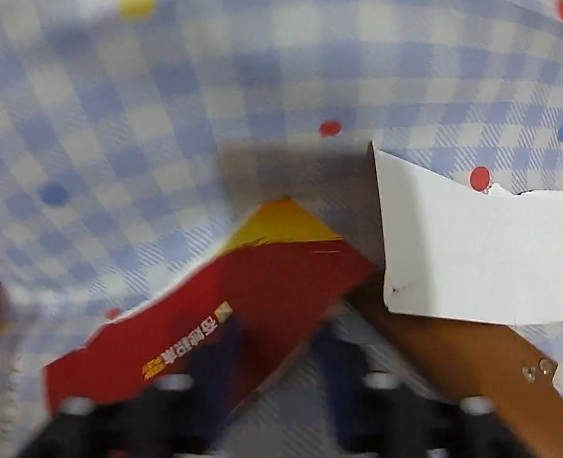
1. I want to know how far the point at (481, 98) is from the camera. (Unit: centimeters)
around 11.7cm
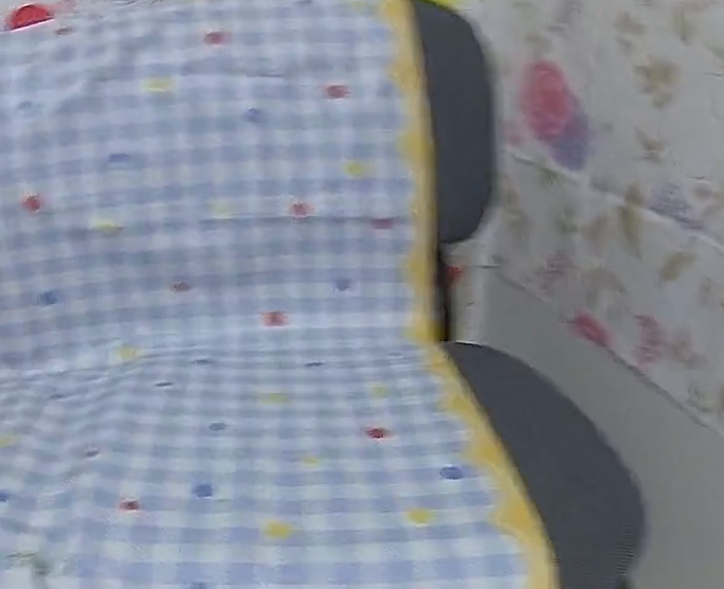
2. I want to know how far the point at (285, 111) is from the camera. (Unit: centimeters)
around 60.8cm
